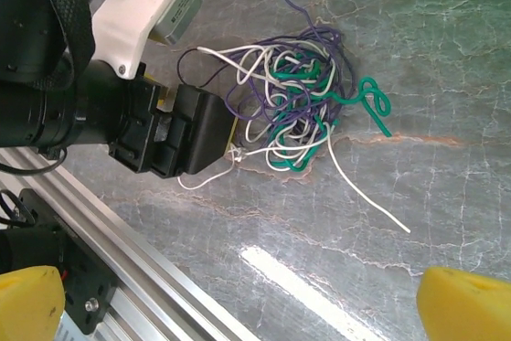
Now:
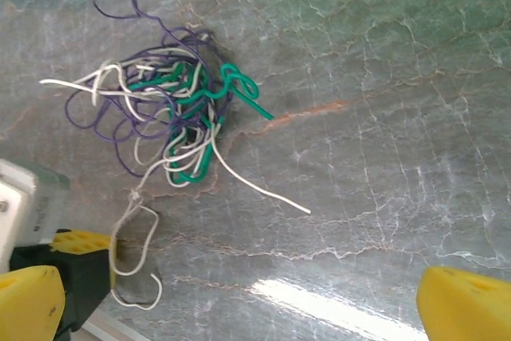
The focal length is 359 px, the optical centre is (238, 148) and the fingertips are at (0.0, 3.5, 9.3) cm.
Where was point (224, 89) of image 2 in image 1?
[357, 98]
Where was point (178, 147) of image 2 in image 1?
[286, 135]
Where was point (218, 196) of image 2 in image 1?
[307, 187]
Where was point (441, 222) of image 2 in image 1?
out of view
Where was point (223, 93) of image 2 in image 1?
[353, 101]
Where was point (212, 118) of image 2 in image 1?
[322, 116]
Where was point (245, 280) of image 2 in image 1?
[312, 267]
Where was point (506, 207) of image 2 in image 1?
out of view
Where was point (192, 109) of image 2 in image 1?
[313, 105]
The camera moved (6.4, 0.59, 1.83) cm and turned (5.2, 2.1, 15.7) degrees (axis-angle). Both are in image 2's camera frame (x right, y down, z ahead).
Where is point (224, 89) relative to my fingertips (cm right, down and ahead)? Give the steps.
In image 1: (357, 98)
Lens distortion: small
Corrected for the turn = (357, 98) rotated by (-5.2, -2.1, -15.7) degrees = (328, 103)
Parallax in x = 328 - 224 = 104 px
Pixels from centre = 328 - 238 = 90 px
Depth = (focal length · move right - pixels from centre · move ahead) / parallax = (359 · 6.4 - 90 · 1.83) / 104 = (2297.6 - 164.7) / 104 = 2132.9 / 104 = 20.5 cm
Right of the camera = (x - centre x) · depth / focal length = (224 - 238) · 20.5 / 359 = -0.8 cm
Down from the camera = (y - centre y) · depth / focal length = (89 - 148) · 20.5 / 359 = -3.4 cm
From the fingertips = (right, down, depth) - fingertips = (-0.8, -3.4, 20.5) - (0.0, 3.5, 9.3) = (-0.8, -6.9, 11.2) cm
Between the fingers? no
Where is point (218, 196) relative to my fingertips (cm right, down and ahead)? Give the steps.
In image 1: (307, 187)
Lens distortion: small
Corrected for the turn = (307, 187) rotated by (-5.2, -2.1, -15.7) degrees = (307, 201)
Parallax in x = 307 - 218 = 89 px
Pixels from centre = 307 - 238 = 69 px
Depth = (focal length · move right - pixels from centre · move ahead) / parallax = (359 · 6.4 - 69 · 1.83) / 89 = (2297.6 - 126.27) / 89 = 2171.33 / 89 = 24.4 cm
Right of the camera = (x - centre x) · depth / focal length = (218 - 238) · 24.4 / 359 = -1.4 cm
Down from the camera = (y - centre y) · depth / focal length = (196 - 148) · 24.4 / 359 = 3.3 cm
From the fingertips = (right, down, depth) - fingertips = (-1.4, 3.3, 24.4) - (0.0, 3.5, 9.3) = (-1.4, -0.2, 15.1) cm
Between the fingers? no
